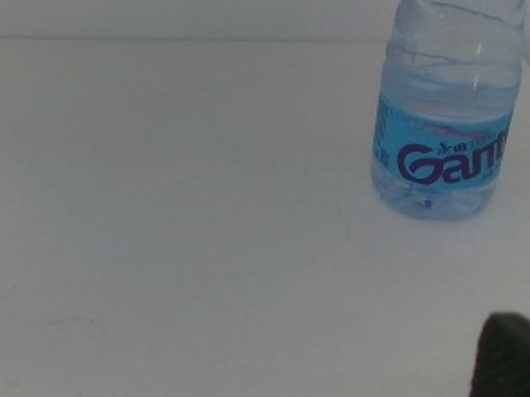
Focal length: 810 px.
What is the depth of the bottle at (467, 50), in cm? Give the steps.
Actual size ≈ 6.2 cm
Edges: (393, 35), (522, 61)
Size in pixels = √((522 - 393)² + (61 - 35)²) = 132 px
Depth = focal length · actual size / size in pixels = 810 · 6.2 / 132 = 38.0 cm
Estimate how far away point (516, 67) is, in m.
0.399
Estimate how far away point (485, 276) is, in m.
0.392
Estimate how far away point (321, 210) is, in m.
0.440
